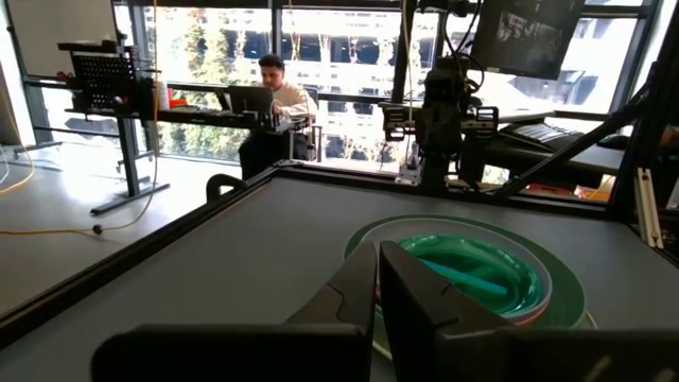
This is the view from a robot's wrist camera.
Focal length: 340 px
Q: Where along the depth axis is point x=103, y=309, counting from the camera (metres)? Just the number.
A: 0.4
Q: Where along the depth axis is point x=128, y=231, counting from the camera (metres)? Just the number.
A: 2.2
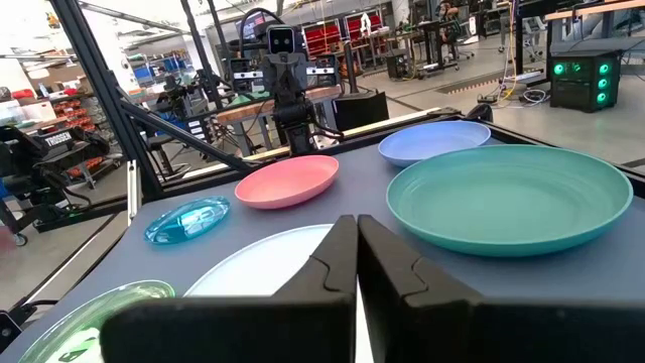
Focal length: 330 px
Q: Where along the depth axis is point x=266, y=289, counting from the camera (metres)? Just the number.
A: 0.4
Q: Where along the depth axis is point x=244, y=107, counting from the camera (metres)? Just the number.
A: 2.1
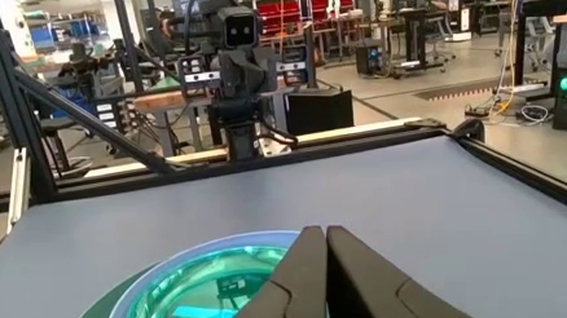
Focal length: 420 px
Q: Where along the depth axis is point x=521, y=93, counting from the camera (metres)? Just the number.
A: 4.3
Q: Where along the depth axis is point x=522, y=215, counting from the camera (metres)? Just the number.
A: 0.5
